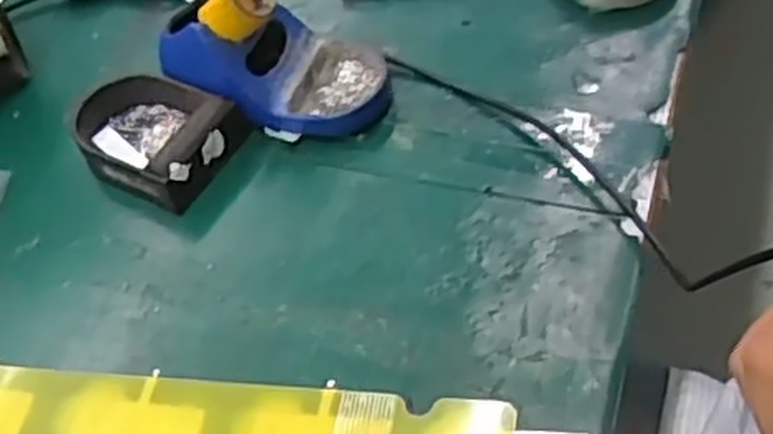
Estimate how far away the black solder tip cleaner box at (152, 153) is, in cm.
60.3
